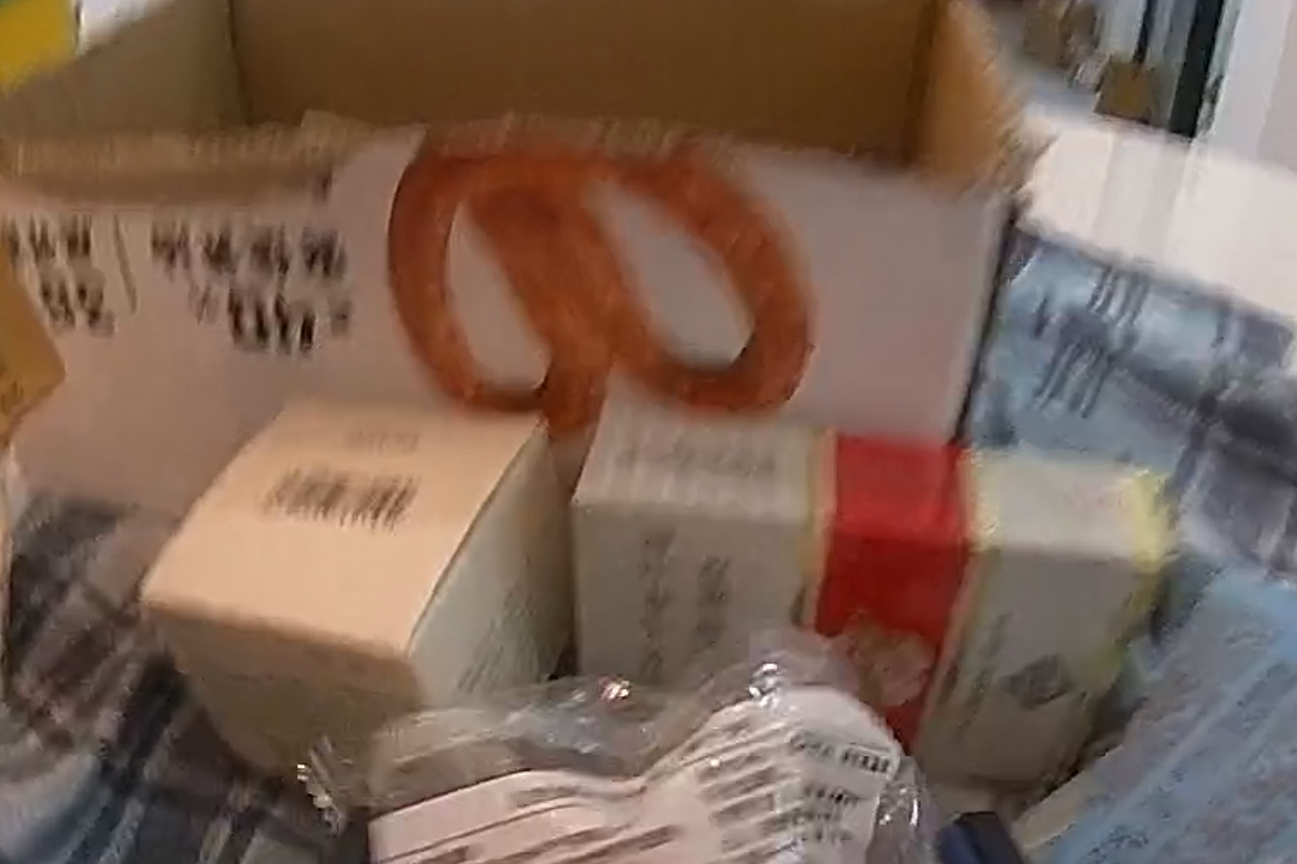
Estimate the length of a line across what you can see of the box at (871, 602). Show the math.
Physical size ≈ 8.6 cm
Opposite edges: (578, 569), (1141, 633)
Apparent size = sqrt((1141 - 578)^2 + (633 - 569)^2) = 567 px
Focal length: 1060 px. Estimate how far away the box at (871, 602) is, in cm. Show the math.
Depth = focal length * physical size / apparent size = 1060 * 8.6 / 567 = 16.1 cm
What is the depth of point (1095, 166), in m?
0.409
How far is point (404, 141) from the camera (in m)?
0.146
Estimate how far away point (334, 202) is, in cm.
15.6
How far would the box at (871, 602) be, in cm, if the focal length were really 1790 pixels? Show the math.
Depth = focal length * physical size / apparent size = 1790 * 8.6 / 567 = 27.1 cm
